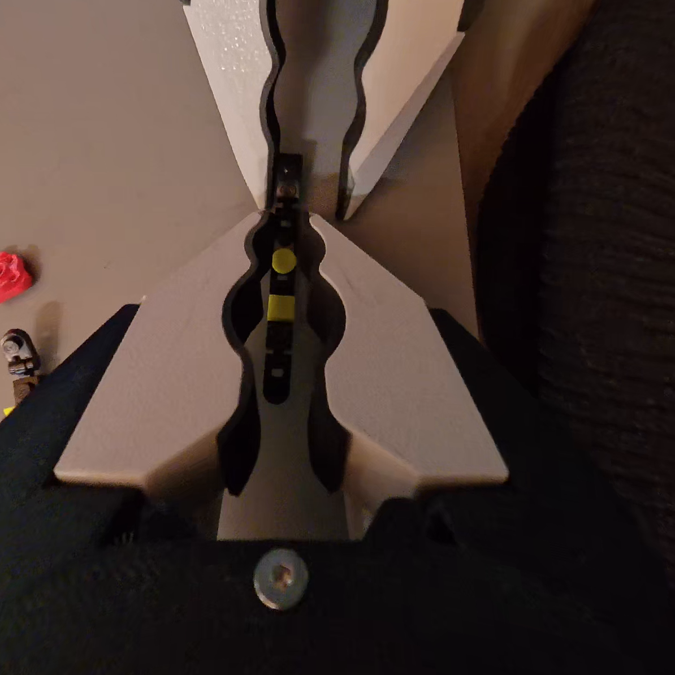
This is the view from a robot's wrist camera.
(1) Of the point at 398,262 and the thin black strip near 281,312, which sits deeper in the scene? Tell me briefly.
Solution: The point at 398,262, by depth.
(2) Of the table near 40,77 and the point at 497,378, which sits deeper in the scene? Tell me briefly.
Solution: The table near 40,77, by depth.
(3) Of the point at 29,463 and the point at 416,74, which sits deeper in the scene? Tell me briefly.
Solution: The point at 416,74, by depth.
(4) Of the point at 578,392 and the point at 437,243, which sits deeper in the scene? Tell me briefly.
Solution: The point at 437,243, by depth.
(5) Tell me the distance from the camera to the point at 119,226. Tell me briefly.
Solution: Depth: 150 mm.
